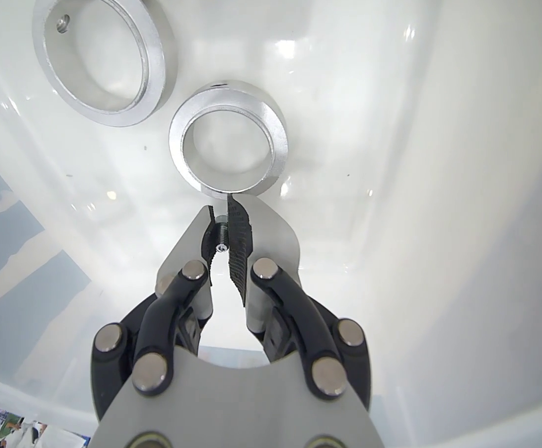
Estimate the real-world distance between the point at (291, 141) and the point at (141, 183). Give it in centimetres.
8.3 cm
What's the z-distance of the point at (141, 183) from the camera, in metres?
0.122 m
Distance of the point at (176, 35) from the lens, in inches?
3.1 in
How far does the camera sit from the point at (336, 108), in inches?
3.8 in
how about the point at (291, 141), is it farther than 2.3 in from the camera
yes
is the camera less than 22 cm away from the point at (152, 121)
yes
